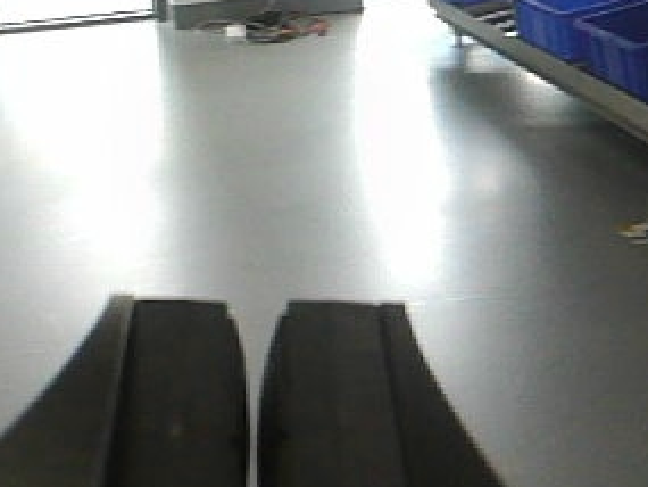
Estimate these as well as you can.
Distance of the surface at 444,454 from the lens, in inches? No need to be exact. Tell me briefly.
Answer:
The camera is separated from the surface at 444,454 by 4 inches.
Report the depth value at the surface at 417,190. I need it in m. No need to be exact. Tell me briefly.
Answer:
The surface at 417,190 lies at roughly 2.88 metres from the camera.
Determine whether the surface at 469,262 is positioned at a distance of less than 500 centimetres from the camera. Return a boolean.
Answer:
true
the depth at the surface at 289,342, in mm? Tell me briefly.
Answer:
In camera coordinates, the surface at 289,342 has a depth of 104 millimetres.
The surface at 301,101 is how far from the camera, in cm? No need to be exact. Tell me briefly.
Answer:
The surface at 301,101 is at a depth of 370 centimetres.
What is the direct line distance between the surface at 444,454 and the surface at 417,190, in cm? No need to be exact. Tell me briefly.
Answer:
The straight-line distance between the surface at 444,454 and the surface at 417,190 is 280 centimetres.
